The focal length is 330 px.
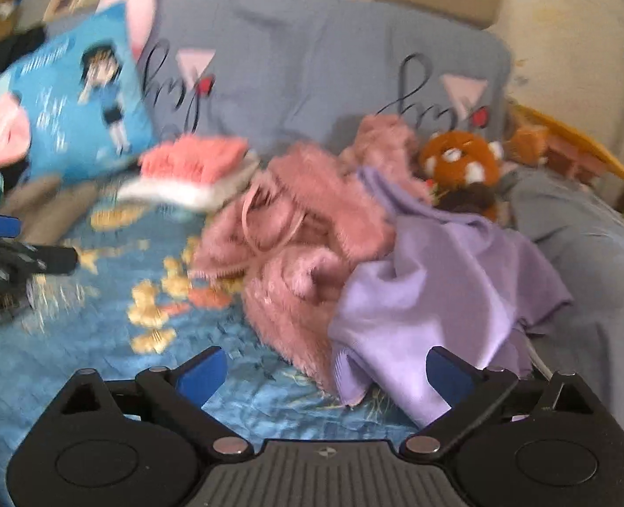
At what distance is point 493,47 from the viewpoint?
0.530 m

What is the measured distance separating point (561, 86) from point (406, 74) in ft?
1.755

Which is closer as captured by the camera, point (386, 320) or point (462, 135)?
point (386, 320)

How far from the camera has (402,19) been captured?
0.540 m

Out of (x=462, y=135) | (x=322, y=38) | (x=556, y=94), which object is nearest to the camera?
(x=462, y=135)

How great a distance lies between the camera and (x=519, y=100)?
70.6cm

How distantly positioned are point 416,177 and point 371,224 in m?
0.231

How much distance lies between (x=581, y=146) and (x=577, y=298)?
15.86 inches

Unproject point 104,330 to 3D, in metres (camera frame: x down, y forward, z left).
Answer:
(0.074, 0.279, 0.214)

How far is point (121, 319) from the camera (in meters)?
0.295

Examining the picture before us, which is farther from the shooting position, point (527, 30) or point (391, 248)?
point (527, 30)

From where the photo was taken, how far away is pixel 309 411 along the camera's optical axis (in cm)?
25.0

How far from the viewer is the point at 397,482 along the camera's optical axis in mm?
46

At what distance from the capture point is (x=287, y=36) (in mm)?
569

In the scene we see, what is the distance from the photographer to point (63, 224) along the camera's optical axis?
40.2cm

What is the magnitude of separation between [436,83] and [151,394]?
2.324 feet

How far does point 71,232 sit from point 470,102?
782 millimetres

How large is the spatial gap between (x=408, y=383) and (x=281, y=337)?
0.117m

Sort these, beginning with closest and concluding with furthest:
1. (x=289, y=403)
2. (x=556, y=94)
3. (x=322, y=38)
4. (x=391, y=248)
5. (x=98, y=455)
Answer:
(x=98, y=455) < (x=289, y=403) < (x=391, y=248) < (x=322, y=38) < (x=556, y=94)

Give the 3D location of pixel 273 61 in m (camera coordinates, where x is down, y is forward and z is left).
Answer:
(-0.400, 0.594, 0.085)

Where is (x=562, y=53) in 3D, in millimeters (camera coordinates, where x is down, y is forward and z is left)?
(-589, 584, -692)

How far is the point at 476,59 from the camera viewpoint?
0.543m

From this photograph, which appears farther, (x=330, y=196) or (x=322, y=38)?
(x=322, y=38)
